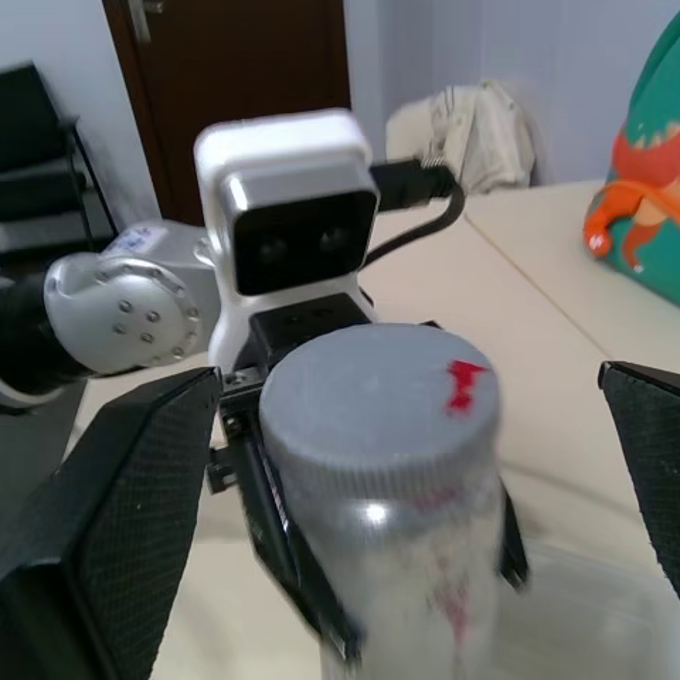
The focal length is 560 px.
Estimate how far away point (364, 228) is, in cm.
16.6
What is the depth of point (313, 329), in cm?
17.5
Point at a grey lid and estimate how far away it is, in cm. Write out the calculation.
Location: (370, 417)
Edge pixels: (261, 415), (499, 406)
Apparent size = √((499 − 261)² + (415 − 406)²) = 238 px
Physical size ≈ 4.6 cm
Depth = focal length × physical size / apparent size = 560 × 4.6 / 238 = 10.8 cm
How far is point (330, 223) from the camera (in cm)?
15.7
